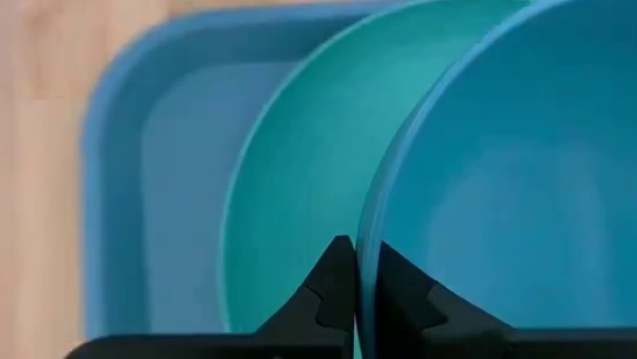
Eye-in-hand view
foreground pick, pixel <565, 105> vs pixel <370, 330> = pixel <370, 330>
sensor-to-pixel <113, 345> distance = 0.035 meters
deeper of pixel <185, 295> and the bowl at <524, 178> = pixel <185, 295>
